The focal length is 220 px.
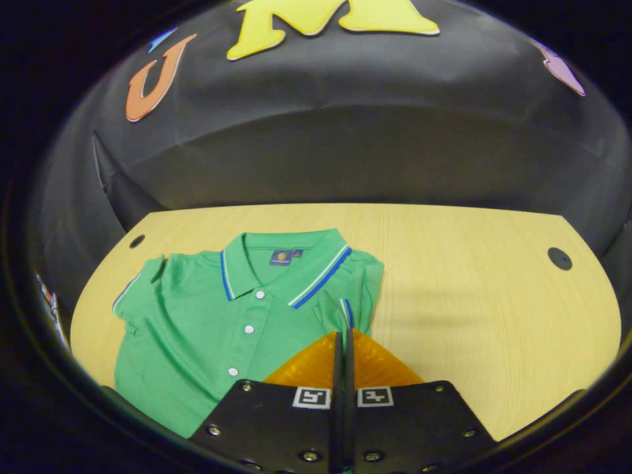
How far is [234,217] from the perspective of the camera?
1.262 ft

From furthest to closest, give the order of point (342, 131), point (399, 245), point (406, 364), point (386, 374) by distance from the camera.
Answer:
point (342, 131), point (399, 245), point (406, 364), point (386, 374)

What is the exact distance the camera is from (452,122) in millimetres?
214

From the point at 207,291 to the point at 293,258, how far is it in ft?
0.398

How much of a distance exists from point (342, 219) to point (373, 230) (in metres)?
0.056

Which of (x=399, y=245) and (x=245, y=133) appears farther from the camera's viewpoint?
(x=245, y=133)

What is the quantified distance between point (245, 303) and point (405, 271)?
0.178 meters

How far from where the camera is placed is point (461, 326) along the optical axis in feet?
0.465

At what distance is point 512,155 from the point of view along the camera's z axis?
20.5 cm

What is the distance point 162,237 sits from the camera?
0.391 metres

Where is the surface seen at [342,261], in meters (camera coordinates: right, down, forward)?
(0.031, 0.032, 0.242)

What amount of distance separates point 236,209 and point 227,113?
21.8 centimetres

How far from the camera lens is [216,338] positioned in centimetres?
17.6

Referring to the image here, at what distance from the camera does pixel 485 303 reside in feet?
0.498

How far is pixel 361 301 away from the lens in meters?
0.189

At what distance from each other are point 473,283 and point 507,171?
244 millimetres

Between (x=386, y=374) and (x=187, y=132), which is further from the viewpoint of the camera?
(x=187, y=132)

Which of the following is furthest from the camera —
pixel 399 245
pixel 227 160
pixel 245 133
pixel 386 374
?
pixel 227 160

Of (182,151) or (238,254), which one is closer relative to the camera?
(238,254)

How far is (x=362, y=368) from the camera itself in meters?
0.085

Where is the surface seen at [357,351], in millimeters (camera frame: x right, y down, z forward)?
(22, 75, 104)

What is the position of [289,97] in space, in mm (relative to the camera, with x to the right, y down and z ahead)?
(-48, -240, 253)

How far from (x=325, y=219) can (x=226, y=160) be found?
0.763ft
